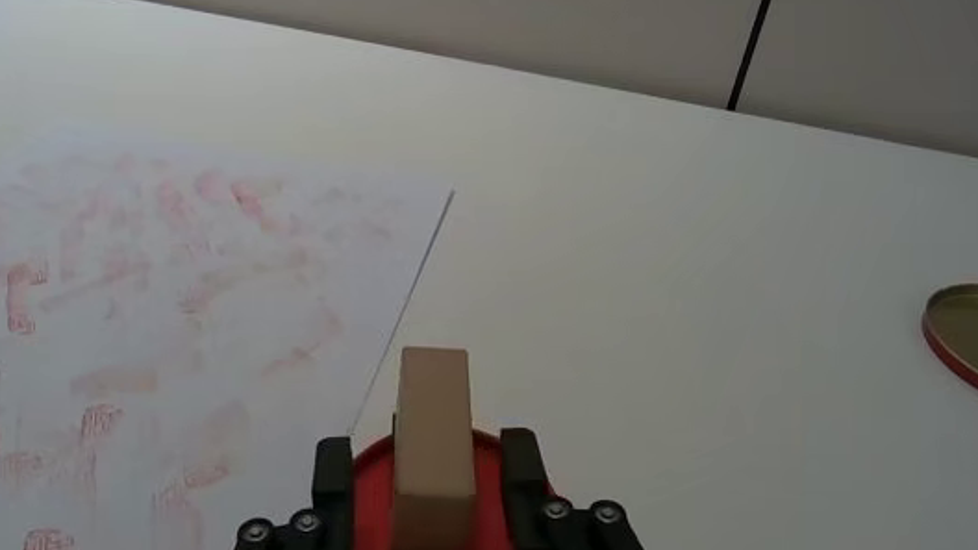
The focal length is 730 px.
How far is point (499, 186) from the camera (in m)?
0.35
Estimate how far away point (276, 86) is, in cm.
41.9
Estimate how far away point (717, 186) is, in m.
0.36
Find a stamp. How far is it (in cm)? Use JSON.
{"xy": [430, 447], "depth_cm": 16.2}
